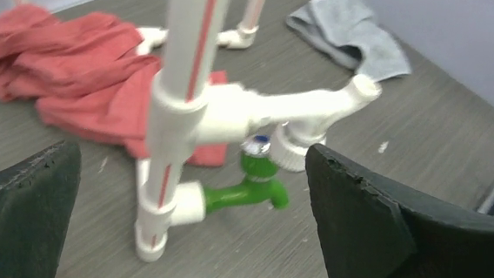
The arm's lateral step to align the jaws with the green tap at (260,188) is 6.1 centimetres to the right.
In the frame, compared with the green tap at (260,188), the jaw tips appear higher.
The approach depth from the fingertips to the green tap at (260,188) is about 8.2 centimetres.
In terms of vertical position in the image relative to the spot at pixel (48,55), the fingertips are further down.
